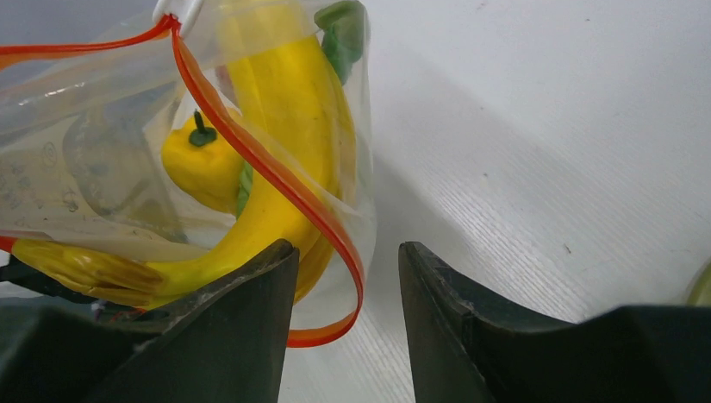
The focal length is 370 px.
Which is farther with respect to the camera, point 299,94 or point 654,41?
point 654,41

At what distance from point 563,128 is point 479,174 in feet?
0.264

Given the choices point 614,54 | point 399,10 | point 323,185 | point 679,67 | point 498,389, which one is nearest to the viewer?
point 498,389

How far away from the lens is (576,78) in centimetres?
33.1

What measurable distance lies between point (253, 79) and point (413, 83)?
0.869ft

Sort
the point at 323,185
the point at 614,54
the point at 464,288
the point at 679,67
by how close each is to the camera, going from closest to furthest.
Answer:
the point at 464,288 → the point at 323,185 → the point at 679,67 → the point at 614,54

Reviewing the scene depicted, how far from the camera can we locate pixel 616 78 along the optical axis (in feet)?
1.044

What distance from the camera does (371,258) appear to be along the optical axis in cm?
35.0

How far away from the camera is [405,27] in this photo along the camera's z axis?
42.9 cm

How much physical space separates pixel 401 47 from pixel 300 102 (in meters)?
0.297

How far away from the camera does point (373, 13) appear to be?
1.495ft

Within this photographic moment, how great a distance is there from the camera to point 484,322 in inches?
2.59

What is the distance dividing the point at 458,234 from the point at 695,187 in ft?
0.568

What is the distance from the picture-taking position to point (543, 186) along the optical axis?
0.313 meters

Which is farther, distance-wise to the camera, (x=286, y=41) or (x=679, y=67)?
(x=679, y=67)

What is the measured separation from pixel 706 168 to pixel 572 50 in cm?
14.6

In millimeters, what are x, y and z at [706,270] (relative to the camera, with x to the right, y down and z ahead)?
(239, 47, 253)

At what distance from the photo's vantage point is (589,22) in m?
0.344

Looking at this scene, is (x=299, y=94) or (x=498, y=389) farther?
(x=299, y=94)

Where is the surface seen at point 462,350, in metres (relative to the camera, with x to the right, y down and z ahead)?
(0.019, 0.027, 0.067)

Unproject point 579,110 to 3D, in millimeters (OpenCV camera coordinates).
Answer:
(195, -80, 322)

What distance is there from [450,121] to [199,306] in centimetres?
33.2

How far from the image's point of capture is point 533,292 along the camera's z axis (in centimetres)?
29.1
